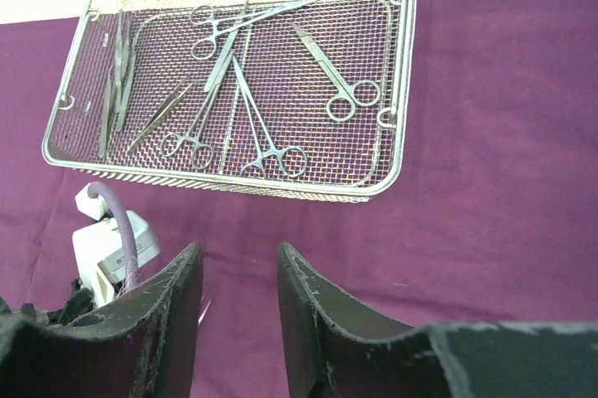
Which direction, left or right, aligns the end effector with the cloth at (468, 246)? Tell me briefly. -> Looks like right.
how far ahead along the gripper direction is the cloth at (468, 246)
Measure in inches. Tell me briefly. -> Roughly 3.1 in ahead of the tips.
